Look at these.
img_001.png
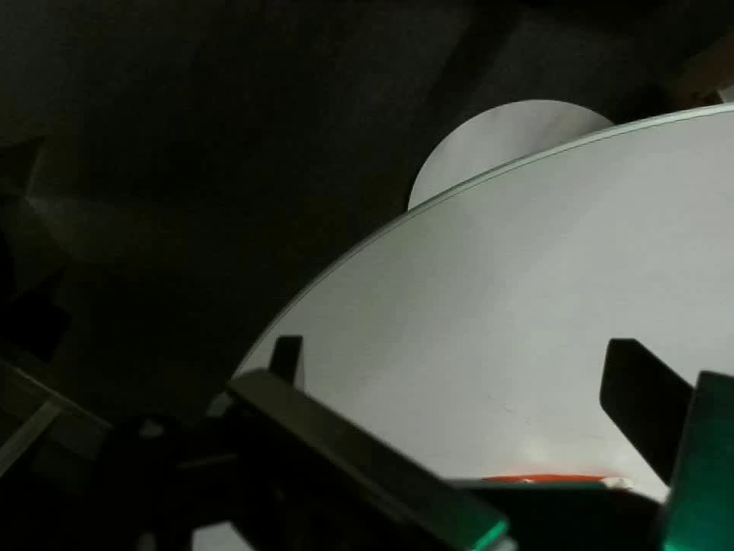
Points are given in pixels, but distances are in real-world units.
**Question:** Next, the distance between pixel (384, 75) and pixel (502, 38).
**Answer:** It comes to 24cm.

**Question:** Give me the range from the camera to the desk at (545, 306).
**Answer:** That's 39cm.

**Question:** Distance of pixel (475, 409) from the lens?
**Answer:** Maybe 43cm.

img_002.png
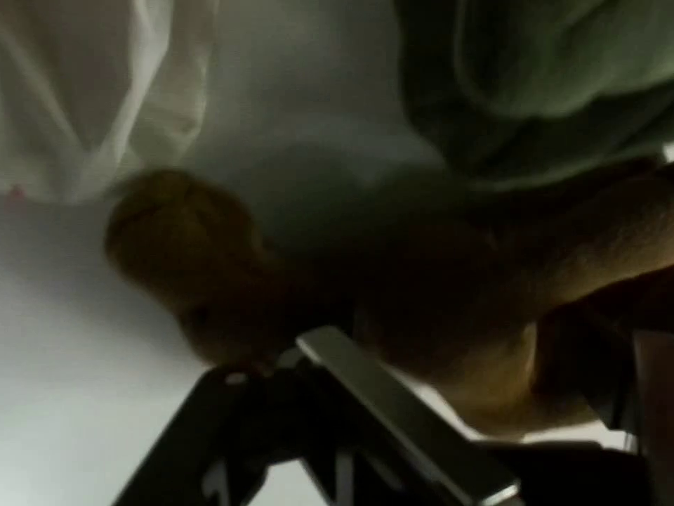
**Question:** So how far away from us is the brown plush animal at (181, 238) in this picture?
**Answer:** That's 17cm.

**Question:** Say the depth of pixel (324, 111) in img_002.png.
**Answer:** Looks like 18cm.

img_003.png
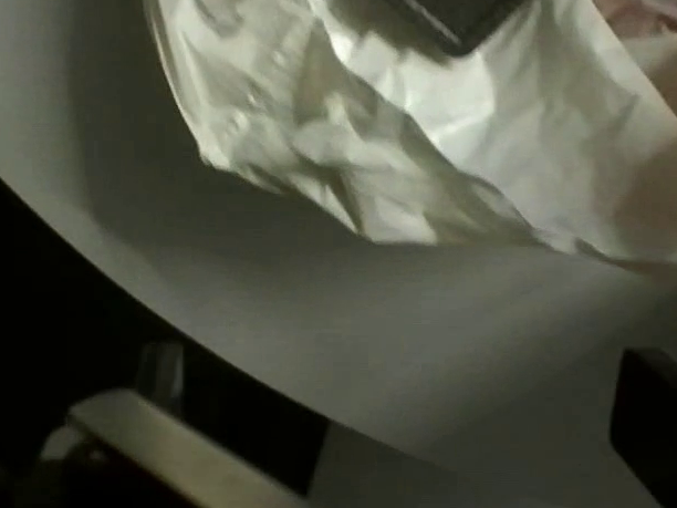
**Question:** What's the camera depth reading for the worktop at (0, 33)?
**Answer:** Close to 41cm.

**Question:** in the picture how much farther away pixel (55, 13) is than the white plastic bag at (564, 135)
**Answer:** Looks like 10cm.

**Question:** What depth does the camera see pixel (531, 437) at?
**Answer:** I'd say 53cm.

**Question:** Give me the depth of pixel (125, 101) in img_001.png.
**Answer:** 124cm.

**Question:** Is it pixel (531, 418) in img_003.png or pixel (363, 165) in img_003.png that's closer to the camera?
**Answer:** The nearer one is pixel (363, 165) in img_003.png.

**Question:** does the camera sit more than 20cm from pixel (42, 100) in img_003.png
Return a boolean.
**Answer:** True

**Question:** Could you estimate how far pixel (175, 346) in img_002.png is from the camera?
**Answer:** The camera is 23cm from pixel (175, 346) in img_002.png.

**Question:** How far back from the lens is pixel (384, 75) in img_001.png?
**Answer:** 114cm.

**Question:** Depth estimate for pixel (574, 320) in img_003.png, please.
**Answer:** Roughly 44cm from the viewpoint.

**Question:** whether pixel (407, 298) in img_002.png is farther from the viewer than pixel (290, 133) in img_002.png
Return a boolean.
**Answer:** False

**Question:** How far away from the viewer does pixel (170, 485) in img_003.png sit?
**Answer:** Estimated at 10cm.

